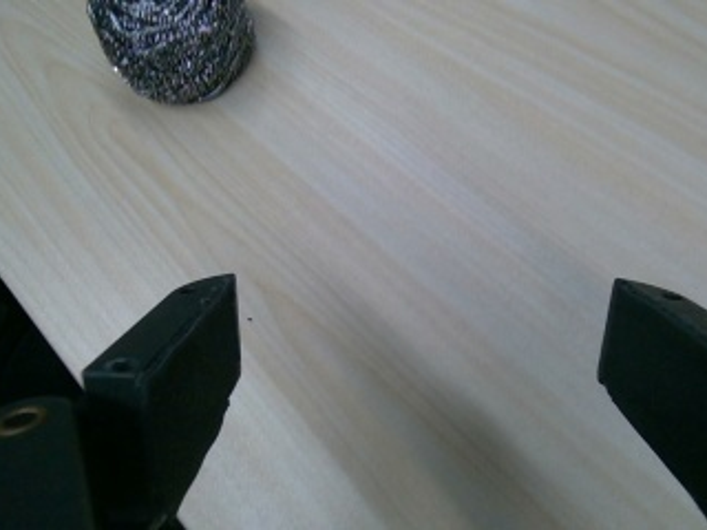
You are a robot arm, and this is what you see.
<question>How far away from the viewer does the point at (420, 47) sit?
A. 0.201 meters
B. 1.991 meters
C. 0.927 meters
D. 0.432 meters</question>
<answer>A</answer>
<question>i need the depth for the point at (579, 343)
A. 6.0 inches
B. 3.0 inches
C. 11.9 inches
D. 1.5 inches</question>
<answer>A</answer>
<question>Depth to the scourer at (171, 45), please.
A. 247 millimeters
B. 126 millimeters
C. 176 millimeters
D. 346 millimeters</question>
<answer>C</answer>
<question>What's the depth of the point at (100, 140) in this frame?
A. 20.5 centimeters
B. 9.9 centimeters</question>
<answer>A</answer>
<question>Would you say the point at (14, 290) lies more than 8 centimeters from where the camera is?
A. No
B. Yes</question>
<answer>B</answer>
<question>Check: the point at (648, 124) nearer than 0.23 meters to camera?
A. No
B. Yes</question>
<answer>B</answer>
